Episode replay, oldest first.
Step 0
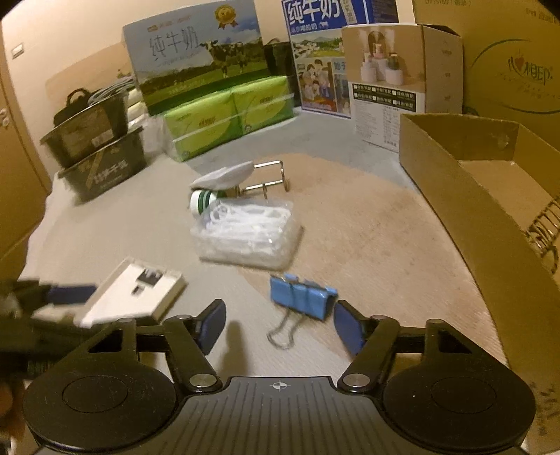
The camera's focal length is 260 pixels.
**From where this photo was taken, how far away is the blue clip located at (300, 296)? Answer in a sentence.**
From where the picture was taken, the blue clip located at (300, 296) is about 16.2 centimeters away.

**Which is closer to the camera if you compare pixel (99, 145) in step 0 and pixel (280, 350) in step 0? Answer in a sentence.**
In the depth comparison of pixel (99, 145) in step 0 and pixel (280, 350) in step 0, the closer one is pixel (280, 350) in step 0.

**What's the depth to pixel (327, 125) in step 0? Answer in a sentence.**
The distance from the camera to pixel (327, 125) in step 0 is 43.9 centimeters.

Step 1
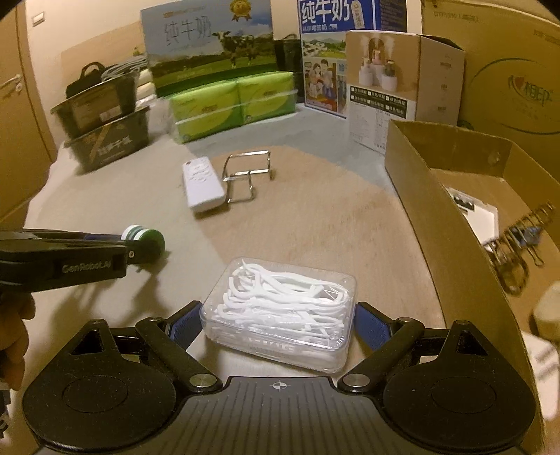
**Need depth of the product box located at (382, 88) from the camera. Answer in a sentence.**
The picture puts the product box located at (382, 88) at a depth of 28.3 centimeters.

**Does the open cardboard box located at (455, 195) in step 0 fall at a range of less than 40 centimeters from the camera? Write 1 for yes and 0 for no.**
1

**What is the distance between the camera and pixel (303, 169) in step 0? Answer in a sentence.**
From the lens, pixel (303, 169) in step 0 is about 32.3 centimeters away.

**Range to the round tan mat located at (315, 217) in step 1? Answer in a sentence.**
From the lens, the round tan mat located at (315, 217) in step 1 is about 24.6 centimeters away.

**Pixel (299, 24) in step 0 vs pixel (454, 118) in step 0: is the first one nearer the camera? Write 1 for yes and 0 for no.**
0

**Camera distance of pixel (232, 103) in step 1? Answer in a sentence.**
The camera is separated from pixel (232, 103) in step 1 by 44.3 centimeters.

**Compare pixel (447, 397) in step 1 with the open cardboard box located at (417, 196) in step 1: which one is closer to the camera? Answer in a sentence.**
From the camera's viewpoint, the closer of pixel (447, 397) in step 1 and the open cardboard box located at (417, 196) in step 1 is pixel (447, 397) in step 1.

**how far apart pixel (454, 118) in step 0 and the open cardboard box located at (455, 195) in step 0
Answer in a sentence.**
The 3D distance between pixel (454, 118) in step 0 and the open cardboard box located at (455, 195) in step 0 comes to 15.6 centimeters.

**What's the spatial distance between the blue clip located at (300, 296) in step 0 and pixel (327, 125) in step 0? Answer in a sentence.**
The estimated distance from pixel (327, 125) in step 0 to the blue clip located at (300, 296) in step 0 is 37.8 centimeters.

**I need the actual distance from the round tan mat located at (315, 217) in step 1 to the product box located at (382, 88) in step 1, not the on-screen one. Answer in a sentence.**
The direct distance between the round tan mat located at (315, 217) in step 1 and the product box located at (382, 88) in step 1 works out to 21.0 centimeters.

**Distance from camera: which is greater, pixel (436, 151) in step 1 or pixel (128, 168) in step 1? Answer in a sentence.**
Of pixel (436, 151) in step 1 and pixel (128, 168) in step 1, the more remote from the camera is pixel (128, 168) in step 1.

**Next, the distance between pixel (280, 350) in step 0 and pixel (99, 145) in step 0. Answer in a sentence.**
Pixel (280, 350) in step 0 and pixel (99, 145) in step 0 are 49.1 centimeters apart.

